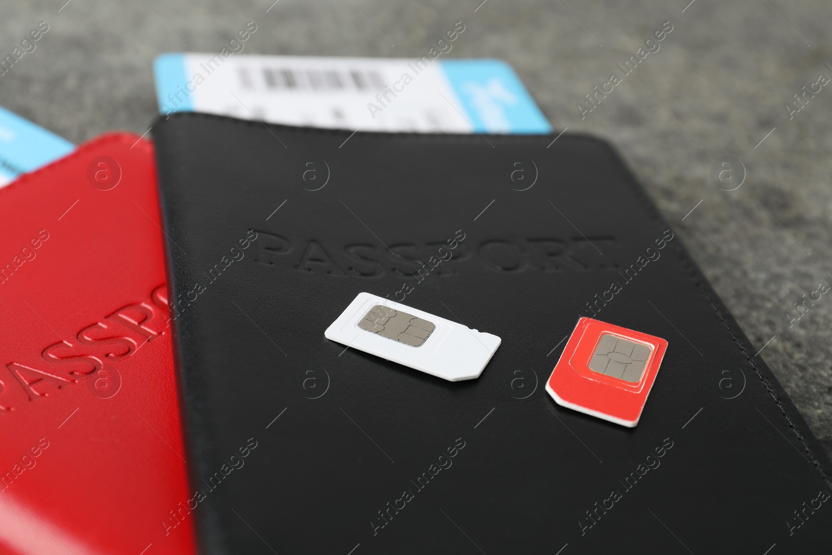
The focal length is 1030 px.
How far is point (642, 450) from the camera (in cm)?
14.4
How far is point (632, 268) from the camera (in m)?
0.17
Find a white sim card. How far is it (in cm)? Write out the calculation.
Pixel: (414, 338)
Edge pixels: (339, 318), (490, 359)
Apparent span = √((490 − 339)² + (359 − 318)²) = 156 px
True span ≈ 2.3 cm
Distance from the camera = focal length × true span / apparent span = 1030 × 2.3 / 156 = 15.2 cm
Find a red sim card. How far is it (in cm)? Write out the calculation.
Pixel: (607, 371)
Edge pixels: (546, 389), (664, 355)
Apparent span = √((664 − 546)² + (389 − 355)²) = 123 px
True span ≈ 1.8 cm
Distance from the camera = focal length × true span / apparent span = 1030 × 1.8 / 123 = 15.1 cm
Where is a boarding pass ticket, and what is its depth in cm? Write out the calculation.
Pixel: (350, 93)
Edge pixels: (157, 80), (536, 106)
Apparent span = √((536 − 157)² + (106 − 80)²) = 380 px
True span ≈ 8.8 cm
Distance from the camera = focal length × true span / apparent span = 1030 × 8.8 / 380 = 23.9 cm
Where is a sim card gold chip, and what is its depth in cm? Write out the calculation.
Pixel: (397, 325)
Edge pixels: (362, 318), (429, 334)
Apparent span = √((429 − 362)² + (334 − 318)²) = 69 px
True span ≈ 1.0 cm
Distance from the camera = focal length × true span / apparent span = 1030 × 1.0 / 69 = 14.9 cm
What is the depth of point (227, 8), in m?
0.28
